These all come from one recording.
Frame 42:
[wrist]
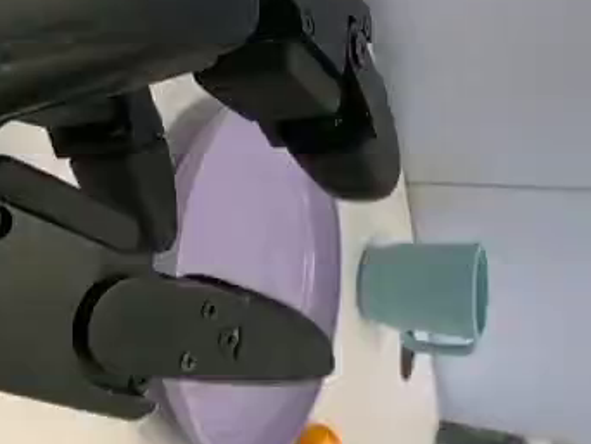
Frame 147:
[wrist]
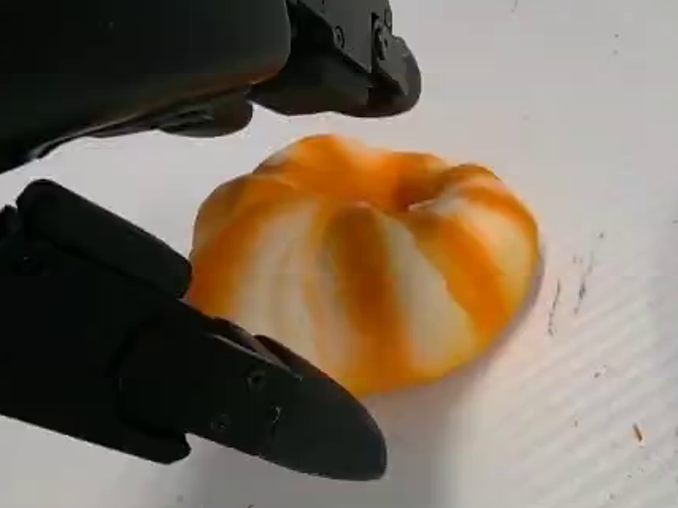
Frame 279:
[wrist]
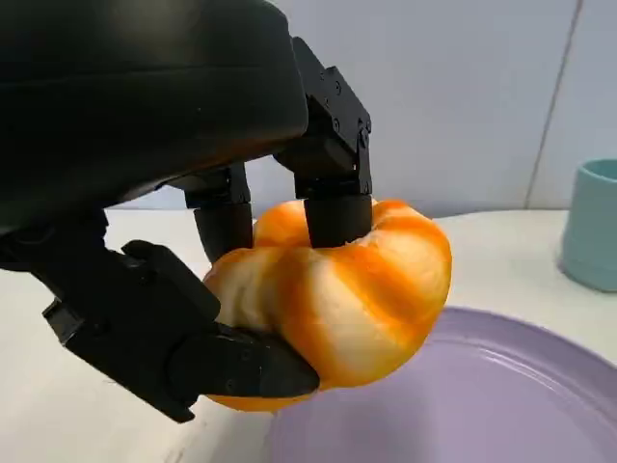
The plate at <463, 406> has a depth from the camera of 22.0 centimeters.
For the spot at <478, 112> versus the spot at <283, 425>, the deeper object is the spot at <478, 112>.
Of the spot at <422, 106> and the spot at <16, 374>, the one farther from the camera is the spot at <422, 106>.
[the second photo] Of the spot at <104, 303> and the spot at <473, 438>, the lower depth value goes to the spot at <104, 303>.
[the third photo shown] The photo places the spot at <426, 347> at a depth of 26.1 centimeters.
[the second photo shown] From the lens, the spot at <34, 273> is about 8.0 centimeters away.
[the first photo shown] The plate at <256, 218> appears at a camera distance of 39.7 centimeters.
